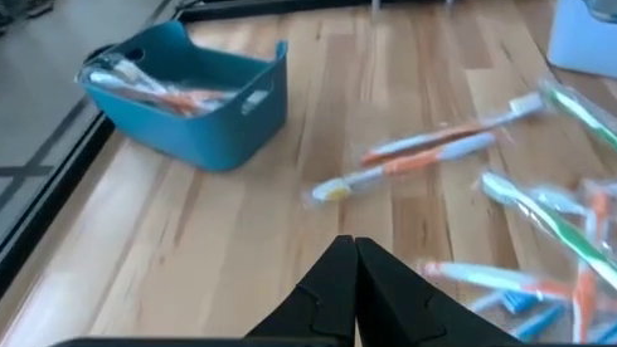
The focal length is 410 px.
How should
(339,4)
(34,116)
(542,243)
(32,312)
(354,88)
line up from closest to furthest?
(542,243) → (32,312) → (354,88) → (339,4) → (34,116)

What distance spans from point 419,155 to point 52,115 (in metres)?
2.489

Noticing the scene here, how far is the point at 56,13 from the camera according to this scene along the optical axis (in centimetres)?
349.4

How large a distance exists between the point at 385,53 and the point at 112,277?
39.8cm

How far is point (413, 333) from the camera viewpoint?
0.059 meters

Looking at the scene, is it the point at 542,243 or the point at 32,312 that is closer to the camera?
the point at 542,243

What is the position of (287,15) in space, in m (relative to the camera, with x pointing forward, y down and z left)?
(0.648, -0.246, 0.032)

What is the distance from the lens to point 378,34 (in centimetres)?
55.9

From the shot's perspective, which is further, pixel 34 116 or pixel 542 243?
pixel 34 116

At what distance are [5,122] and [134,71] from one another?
95.01 inches

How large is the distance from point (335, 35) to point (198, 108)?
0.252 metres

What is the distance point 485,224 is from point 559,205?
0.189 feet

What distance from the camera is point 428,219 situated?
1.065 feet

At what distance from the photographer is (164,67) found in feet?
1.636

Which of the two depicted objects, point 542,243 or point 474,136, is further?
point 474,136

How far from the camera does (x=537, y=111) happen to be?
0.397 metres

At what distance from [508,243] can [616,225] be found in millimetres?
72

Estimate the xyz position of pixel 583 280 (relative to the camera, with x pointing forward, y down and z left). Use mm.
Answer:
(242, 66, -169)

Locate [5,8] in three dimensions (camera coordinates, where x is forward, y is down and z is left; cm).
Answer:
(341.6, -135.1, 247.4)

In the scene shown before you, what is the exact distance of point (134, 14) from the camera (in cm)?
322.0

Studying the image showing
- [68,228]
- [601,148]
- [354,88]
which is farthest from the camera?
[354,88]

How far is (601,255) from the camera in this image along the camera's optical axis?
0.801ft

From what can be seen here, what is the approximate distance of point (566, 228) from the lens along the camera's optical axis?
26.4 centimetres
